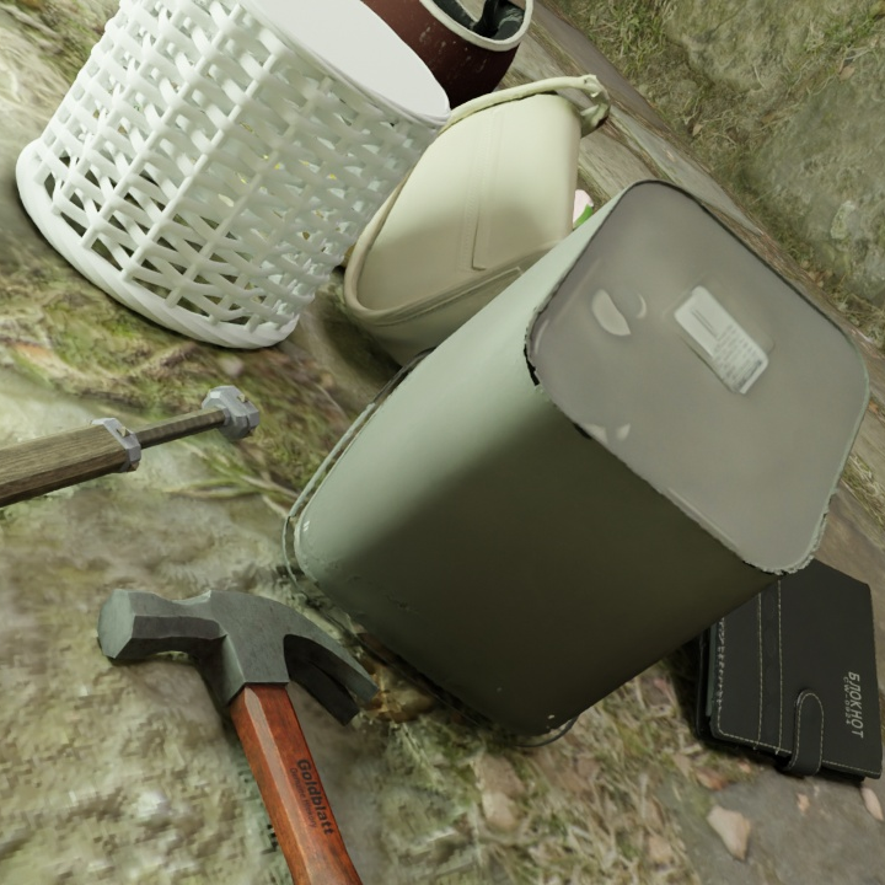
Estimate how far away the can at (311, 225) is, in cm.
87.0
